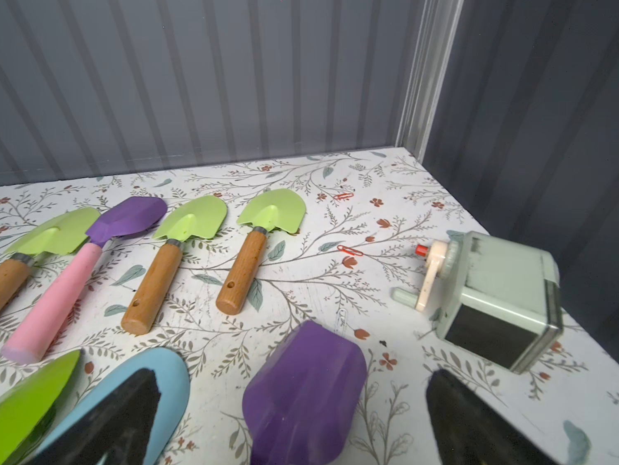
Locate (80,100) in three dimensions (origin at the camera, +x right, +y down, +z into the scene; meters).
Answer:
(-0.326, -0.175, 0.374)

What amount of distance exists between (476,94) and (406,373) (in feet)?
1.11

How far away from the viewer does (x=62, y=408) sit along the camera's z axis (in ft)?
0.61

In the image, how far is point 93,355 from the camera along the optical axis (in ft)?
0.69

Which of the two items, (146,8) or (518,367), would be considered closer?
(518,367)

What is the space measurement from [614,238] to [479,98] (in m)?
0.21

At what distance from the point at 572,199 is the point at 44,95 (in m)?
0.64

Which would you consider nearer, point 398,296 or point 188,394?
point 188,394

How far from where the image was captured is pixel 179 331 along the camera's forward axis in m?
0.23

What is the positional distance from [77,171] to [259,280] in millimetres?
391

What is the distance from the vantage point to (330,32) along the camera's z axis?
1.248 feet

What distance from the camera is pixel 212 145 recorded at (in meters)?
0.44

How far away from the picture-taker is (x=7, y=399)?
16.9cm

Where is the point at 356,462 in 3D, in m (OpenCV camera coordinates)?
(0.028, 0.128, 0.171)

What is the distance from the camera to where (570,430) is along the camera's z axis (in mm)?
186

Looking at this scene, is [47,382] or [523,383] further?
[523,383]

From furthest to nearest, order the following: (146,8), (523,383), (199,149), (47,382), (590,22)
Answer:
(199,149), (146,8), (590,22), (523,383), (47,382)

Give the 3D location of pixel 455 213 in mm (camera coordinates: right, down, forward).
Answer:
(176, -22, 347)

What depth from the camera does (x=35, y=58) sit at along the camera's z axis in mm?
336

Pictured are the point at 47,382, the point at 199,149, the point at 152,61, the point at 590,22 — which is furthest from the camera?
the point at 199,149

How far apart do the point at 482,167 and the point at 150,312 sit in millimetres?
408

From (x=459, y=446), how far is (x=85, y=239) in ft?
1.22

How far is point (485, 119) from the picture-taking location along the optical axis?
0.36 metres
